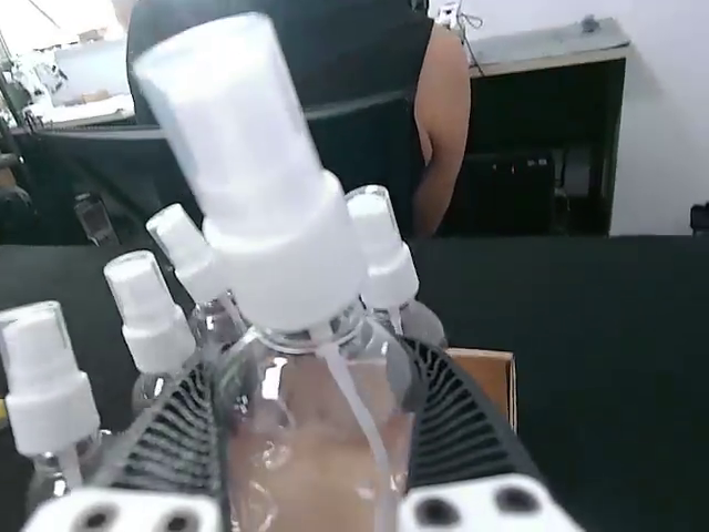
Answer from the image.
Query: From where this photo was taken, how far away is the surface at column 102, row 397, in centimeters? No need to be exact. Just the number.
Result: 34
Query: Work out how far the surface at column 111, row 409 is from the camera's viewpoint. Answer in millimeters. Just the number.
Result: 328
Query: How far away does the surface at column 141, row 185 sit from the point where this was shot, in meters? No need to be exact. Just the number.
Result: 0.67
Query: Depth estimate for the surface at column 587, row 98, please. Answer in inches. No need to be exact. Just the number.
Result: 67
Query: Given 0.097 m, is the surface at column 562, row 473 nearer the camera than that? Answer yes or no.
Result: no
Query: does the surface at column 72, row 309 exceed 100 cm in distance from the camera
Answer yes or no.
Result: no
